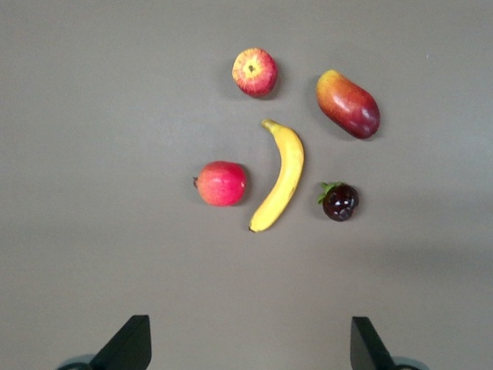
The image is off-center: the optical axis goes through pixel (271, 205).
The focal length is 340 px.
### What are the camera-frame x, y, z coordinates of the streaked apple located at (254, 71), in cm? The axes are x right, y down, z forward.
-2.6, -20.2, 51.4

